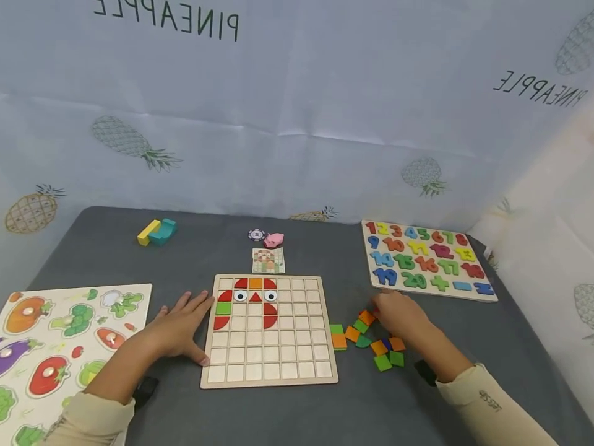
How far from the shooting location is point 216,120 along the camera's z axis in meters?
0.50

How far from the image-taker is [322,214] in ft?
2.43

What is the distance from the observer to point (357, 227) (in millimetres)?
768

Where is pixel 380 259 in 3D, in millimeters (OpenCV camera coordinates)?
(198, 97, 683)

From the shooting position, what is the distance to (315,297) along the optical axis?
0.58 meters

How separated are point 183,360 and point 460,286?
0.60m

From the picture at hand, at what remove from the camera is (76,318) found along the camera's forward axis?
477 millimetres

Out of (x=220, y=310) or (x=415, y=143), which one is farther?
(x=415, y=143)

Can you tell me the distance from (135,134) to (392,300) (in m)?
0.57

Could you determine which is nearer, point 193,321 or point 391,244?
point 193,321

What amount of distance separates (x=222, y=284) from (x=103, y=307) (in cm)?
20.5

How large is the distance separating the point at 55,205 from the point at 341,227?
67.1 centimetres

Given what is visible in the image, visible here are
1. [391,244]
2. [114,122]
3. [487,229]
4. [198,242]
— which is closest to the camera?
[114,122]

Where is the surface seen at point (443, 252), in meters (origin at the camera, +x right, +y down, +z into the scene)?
(0.379, 0.085, 0.740)

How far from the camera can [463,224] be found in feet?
2.65

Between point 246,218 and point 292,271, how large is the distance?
0.22m

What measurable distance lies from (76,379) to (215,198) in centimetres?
43.1

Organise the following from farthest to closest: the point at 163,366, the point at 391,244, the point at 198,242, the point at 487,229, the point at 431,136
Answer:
the point at 487,229 → the point at 391,244 → the point at 198,242 → the point at 431,136 → the point at 163,366

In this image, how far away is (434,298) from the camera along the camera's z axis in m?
0.65

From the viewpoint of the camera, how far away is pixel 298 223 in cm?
75.3

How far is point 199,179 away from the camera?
613 mm

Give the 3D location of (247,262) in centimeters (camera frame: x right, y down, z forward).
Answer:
(-10.8, 9.6, 62.1)

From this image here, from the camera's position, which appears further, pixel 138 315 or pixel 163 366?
pixel 138 315
